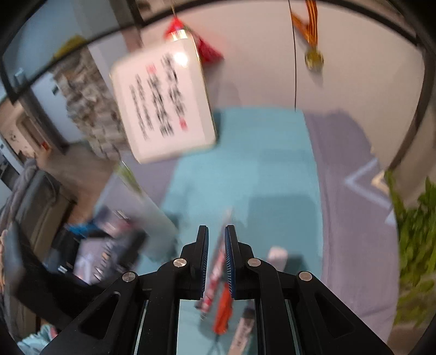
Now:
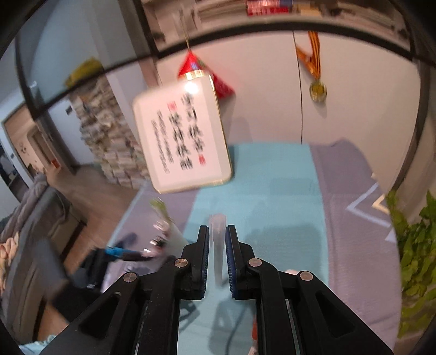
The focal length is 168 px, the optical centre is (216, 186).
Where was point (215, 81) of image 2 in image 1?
[201, 45]
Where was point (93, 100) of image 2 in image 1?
[77, 76]
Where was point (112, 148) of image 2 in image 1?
[99, 123]
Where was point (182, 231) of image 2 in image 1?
[160, 202]
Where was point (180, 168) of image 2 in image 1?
[160, 135]
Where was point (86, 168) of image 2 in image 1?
[75, 146]
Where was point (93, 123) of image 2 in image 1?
[78, 99]
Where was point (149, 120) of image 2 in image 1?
[127, 85]
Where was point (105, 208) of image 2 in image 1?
[94, 184]
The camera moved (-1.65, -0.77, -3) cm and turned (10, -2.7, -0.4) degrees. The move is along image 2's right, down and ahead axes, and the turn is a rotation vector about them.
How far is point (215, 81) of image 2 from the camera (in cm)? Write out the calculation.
Match in image 1: (201, 45)
Lens distortion: too large to triangulate
Depth ~ 45.8 cm
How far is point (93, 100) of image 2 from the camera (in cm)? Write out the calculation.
Match in image 1: (77, 76)
Lens distortion: too large to triangulate
Depth ~ 79.3 cm
